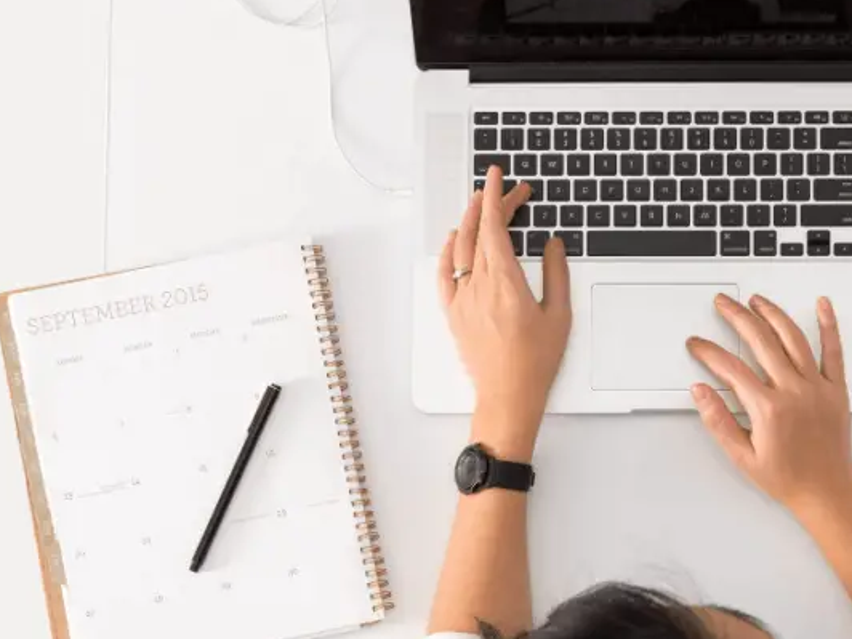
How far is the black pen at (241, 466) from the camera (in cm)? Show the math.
Edge pixels: (276, 383), (192, 573)
True size across the line of sight ≈ 15.2 cm
Size in the image = √((276 − 192)² + (573 − 383)²) = 208 px
Focal length ≈ 1190 px
Distance = focal length × true size ÷ size in the image = 1190 × 15.2 ÷ 208 = 87.0 cm
